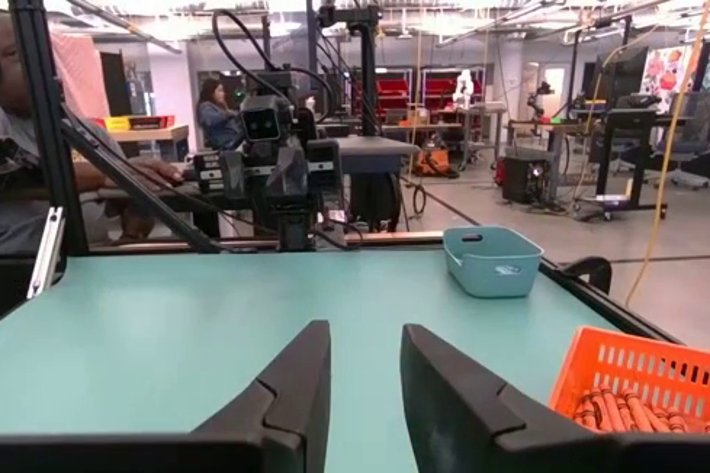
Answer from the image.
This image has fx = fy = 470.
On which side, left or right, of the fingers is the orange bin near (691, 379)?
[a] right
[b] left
[a] right
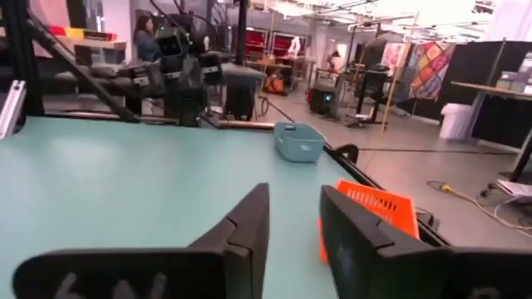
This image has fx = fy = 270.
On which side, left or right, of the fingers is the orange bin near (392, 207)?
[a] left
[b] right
[b] right
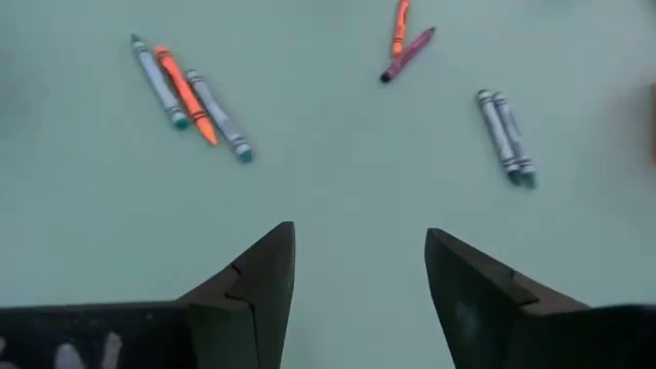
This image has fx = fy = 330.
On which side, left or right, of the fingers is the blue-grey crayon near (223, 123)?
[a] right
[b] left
[b] left
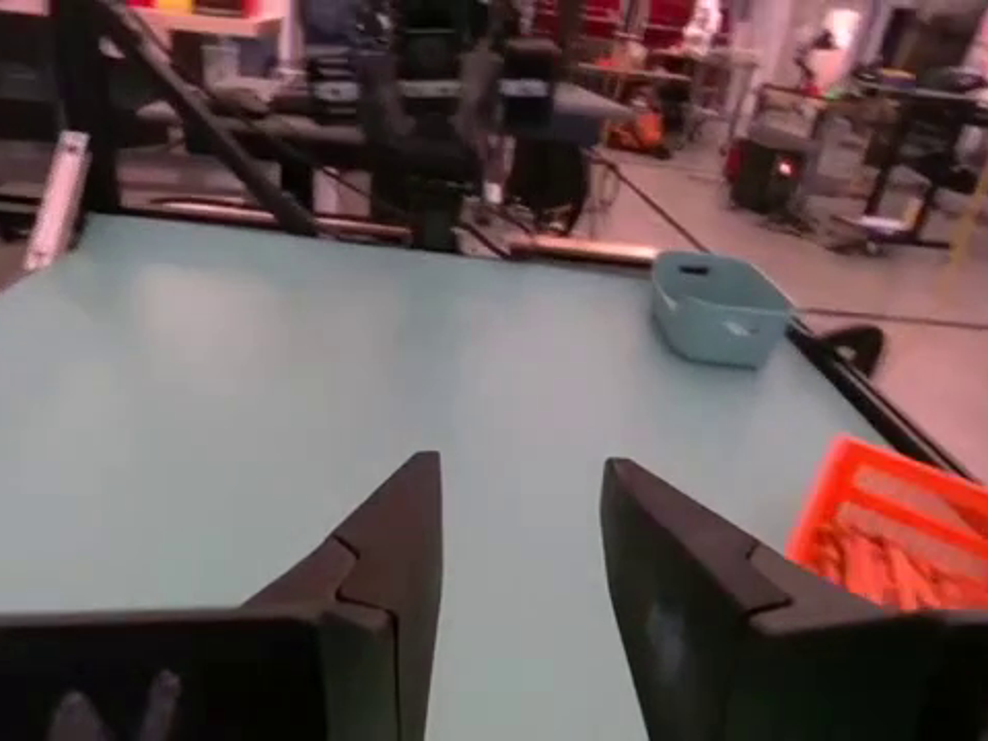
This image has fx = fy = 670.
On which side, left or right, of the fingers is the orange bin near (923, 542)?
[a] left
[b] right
[b] right
